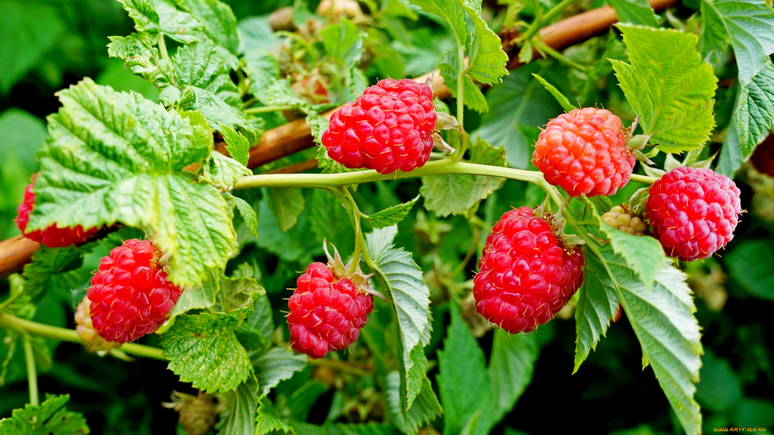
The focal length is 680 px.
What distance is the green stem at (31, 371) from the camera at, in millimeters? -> It's about 166 mm away.
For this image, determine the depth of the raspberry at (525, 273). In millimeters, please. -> Looks like 124 mm.
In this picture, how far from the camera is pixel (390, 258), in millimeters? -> Estimated at 140 mm.
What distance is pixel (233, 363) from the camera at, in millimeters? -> I'd say 136 mm.
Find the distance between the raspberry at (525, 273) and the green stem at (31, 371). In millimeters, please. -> Around 124 mm.
